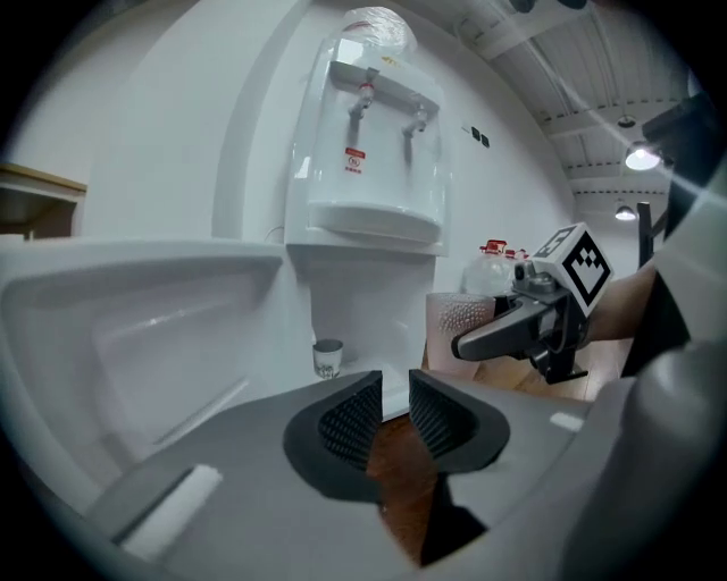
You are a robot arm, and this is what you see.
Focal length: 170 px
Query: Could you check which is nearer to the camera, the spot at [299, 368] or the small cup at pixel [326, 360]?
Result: The spot at [299, 368]
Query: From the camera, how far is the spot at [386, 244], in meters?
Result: 0.26 m
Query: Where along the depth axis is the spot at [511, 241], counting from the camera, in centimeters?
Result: 117 cm
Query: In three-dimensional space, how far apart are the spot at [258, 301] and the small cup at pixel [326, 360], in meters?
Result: 0.23 m
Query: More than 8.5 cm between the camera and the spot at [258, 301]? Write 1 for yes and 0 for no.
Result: 1
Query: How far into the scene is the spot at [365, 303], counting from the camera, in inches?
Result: 20 in
